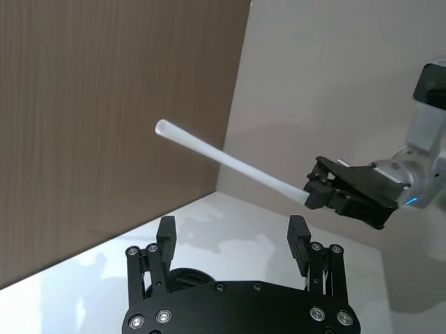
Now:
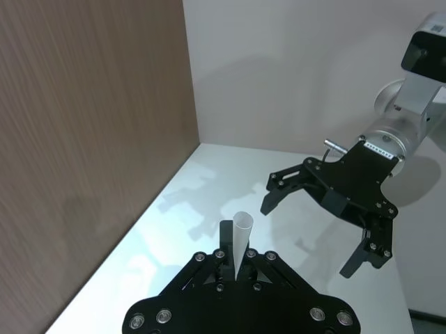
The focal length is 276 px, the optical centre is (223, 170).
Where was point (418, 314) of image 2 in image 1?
out of view
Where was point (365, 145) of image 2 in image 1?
[374, 169]
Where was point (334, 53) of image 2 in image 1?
[358, 136]
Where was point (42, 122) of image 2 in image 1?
[103, 90]
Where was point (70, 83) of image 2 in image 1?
[135, 75]
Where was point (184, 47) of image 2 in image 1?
[229, 101]
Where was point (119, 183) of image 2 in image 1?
[135, 180]
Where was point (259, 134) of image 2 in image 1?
[273, 196]
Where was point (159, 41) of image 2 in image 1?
[211, 85]
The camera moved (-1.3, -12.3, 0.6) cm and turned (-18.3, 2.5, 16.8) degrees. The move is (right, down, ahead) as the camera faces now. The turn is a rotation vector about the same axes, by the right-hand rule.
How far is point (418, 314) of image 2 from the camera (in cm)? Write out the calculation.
Same point in image 1: out of view, so can't triangulate
Depth by eye ≈ 106.6 cm
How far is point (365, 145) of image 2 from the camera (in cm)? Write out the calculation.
Same point in image 1: (374, 169)
Lens distortion: small
Corrected for the turn = (374, 169) rotated by (18.3, -2.5, -16.8) degrees = (350, 34)
Shift in y = 34 − 145 = -111 px
Pixels from centre = 34 − 170 = -136 px
Depth = (focal length × move down − pixels from centre × move ahead) ÷ shift = (276 × (-12.3) − (-136) × 0.6) ÷ (-111) = (-3394.8 − (-81.6)) ÷ (-111) = -3313.2 ÷ (-111) = 29.8 cm
